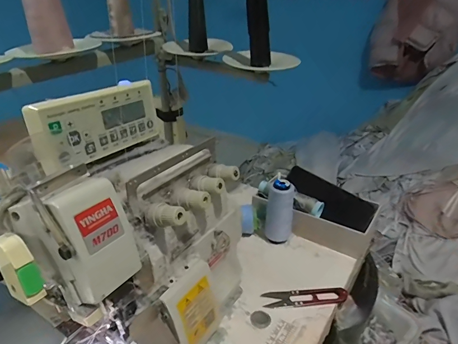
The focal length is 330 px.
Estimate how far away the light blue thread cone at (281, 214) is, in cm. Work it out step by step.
Edge pixels: (283, 179), (276, 243)
Actual size ≈ 10.8 cm
Apparent size = √((283 - 276)² + (243 - 179)²) = 64 px
Distance from the camera = focal length × actual size / apparent size = 330 × 10.8 / 64 = 55.7 cm
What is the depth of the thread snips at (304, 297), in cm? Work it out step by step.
Edge pixels: (261, 296), (346, 291)
Actual size ≈ 12.0 cm
Apparent size = √((346 - 261)² + (296 - 291)²) = 85 px
Distance from the camera = focal length × actual size / apparent size = 330 × 12.0 / 85 = 46.6 cm
